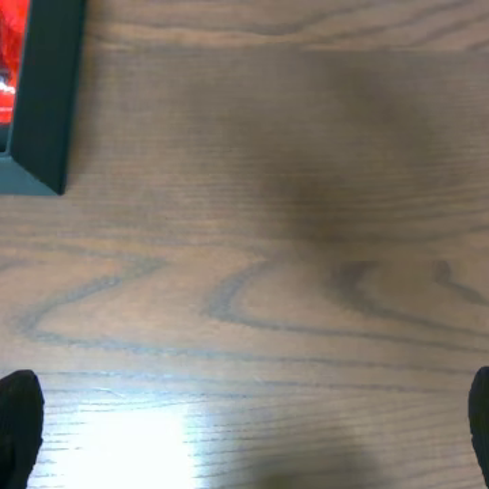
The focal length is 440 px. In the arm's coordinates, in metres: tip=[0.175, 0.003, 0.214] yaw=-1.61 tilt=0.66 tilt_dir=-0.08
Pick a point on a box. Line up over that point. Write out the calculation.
Box: pixel (0, 160)
Going straight down, the gripper lands at: (240, 364)
Offset right in the image ≈ -0.140 m
Offset up in the image ≈ 0.115 m
Image right, in the arm's axes = (cos(yaw), sin(yaw)) = (cos(-1.61), sin(-1.61)) = (-0.039, -0.999)
Image up, in the arm's axes = (-sin(yaw), cos(yaw)) = (0.999, -0.039)
Move = offset right × image right + offset up × image up = -0.140 × (-0.039, -0.999) + 0.115 × (0.999, -0.039) = (0.120, 0.135) m
New position = tip + move = (0.175, 0.003) + (0.120, 0.135) = (0.295, 0.138) m
Length of the move = √(0.120² + 0.135²) = 0.181 m
Lined up already (within 0.02 m)? 0.181 ≥ 0.02, so no
